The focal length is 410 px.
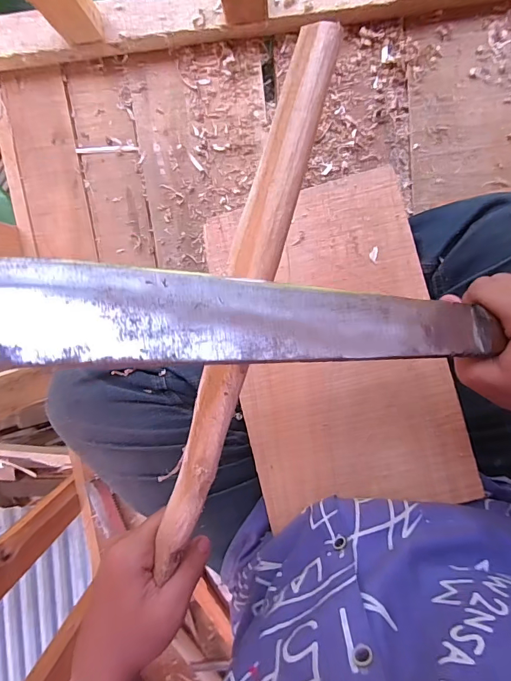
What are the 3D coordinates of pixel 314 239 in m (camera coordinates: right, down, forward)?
(0.058, -0.100, 0.400)

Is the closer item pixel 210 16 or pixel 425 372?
pixel 425 372

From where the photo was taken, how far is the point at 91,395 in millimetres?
376

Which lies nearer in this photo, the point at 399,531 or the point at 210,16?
the point at 399,531

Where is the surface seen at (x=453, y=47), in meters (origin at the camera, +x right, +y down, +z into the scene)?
(0.249, -0.370, 0.511)

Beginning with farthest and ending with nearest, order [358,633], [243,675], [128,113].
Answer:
[128,113], [243,675], [358,633]

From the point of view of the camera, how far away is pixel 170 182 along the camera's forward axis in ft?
1.841

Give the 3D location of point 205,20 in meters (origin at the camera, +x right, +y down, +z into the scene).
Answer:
(-0.060, -0.389, 0.493)

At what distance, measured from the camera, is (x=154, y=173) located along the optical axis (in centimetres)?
56.1

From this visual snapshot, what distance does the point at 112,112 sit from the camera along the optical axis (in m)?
0.551

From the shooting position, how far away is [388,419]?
0.388m

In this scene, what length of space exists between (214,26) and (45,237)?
35.6 cm

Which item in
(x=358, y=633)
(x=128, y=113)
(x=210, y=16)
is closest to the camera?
(x=358, y=633)

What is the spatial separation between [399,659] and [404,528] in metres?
0.124

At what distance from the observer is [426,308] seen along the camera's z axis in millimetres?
243

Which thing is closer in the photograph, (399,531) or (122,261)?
(399,531)

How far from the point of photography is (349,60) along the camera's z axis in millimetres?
524

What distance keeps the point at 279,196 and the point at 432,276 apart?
257 millimetres

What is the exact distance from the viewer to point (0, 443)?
1.685 metres

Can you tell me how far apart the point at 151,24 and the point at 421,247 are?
427 millimetres

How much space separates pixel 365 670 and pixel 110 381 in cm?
28.9

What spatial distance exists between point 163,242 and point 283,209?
0.416 m

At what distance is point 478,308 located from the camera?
25.6 centimetres
